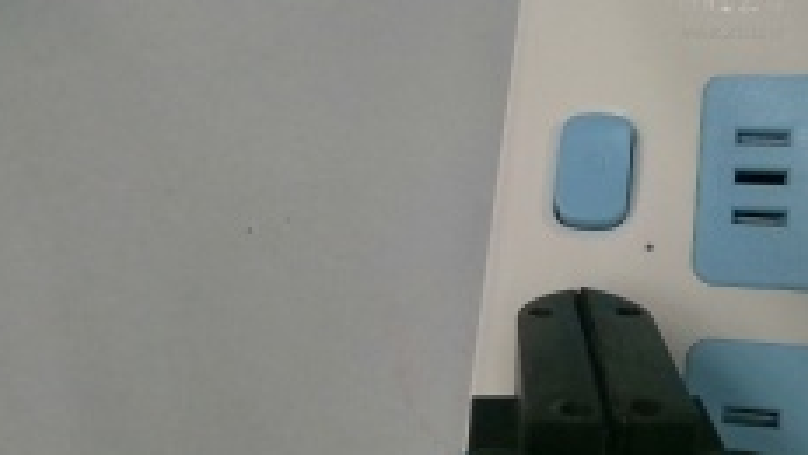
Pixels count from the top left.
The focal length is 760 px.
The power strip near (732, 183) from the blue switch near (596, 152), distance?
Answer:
Best guess: 2.1 cm.
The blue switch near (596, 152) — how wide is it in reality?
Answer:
About 1.1 cm, judging by the image.
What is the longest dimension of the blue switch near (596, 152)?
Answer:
1.9 cm or so.
